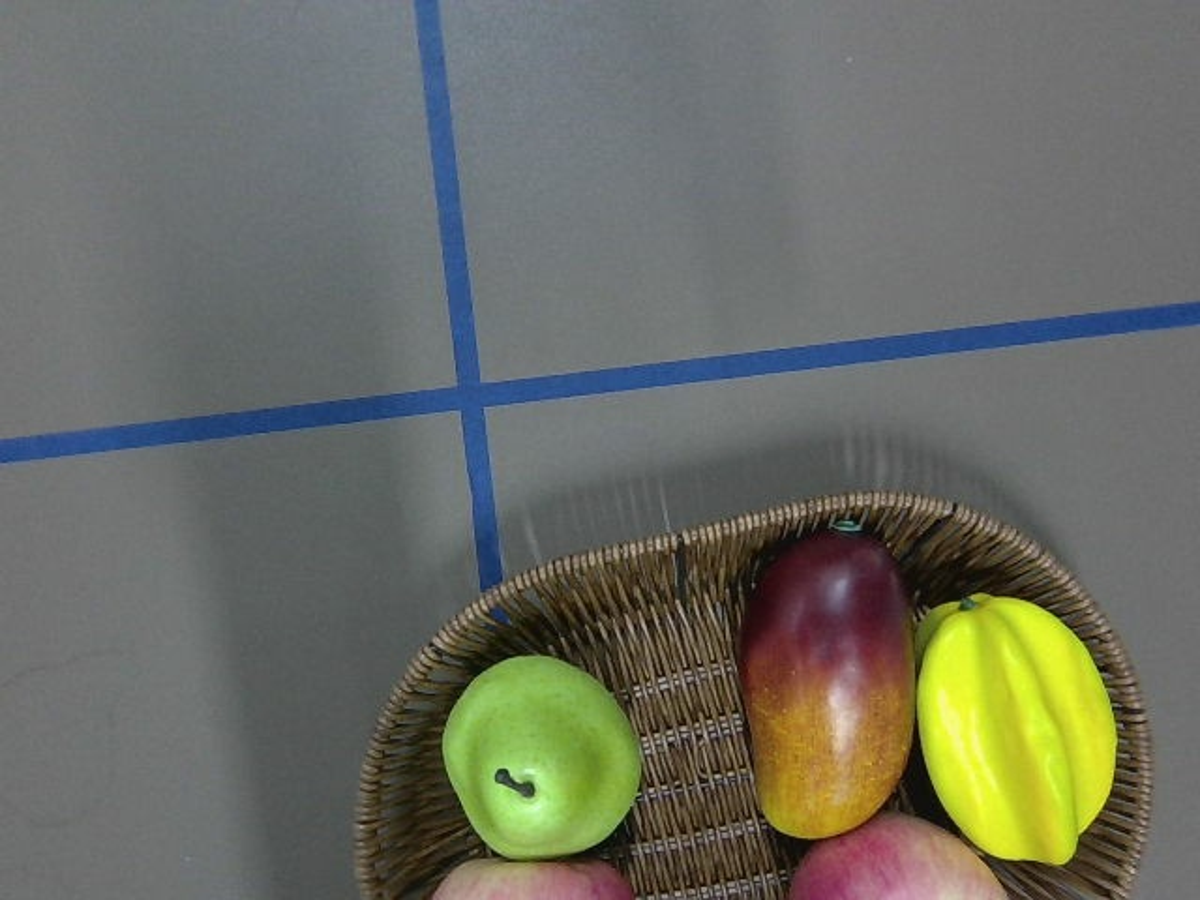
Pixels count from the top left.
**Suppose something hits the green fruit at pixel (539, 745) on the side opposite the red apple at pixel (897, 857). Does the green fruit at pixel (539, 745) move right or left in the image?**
right

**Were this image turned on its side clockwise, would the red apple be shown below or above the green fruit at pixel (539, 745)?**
below

